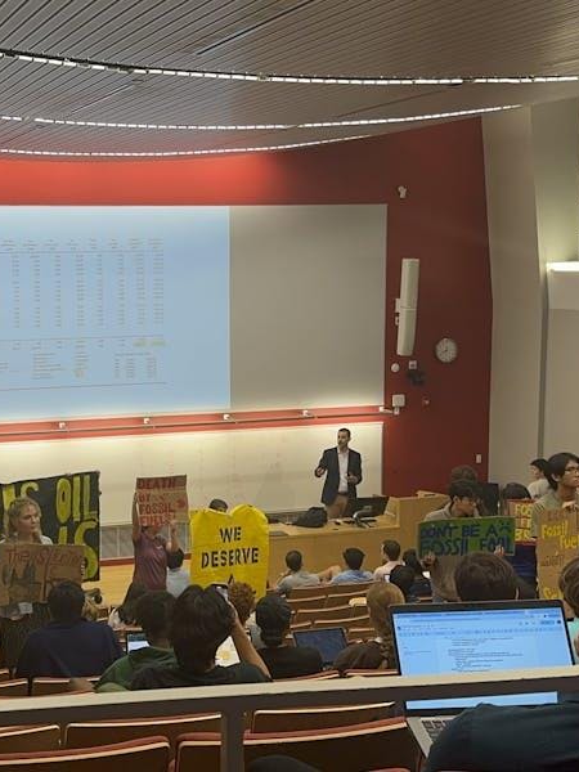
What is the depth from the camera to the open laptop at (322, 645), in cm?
601.2
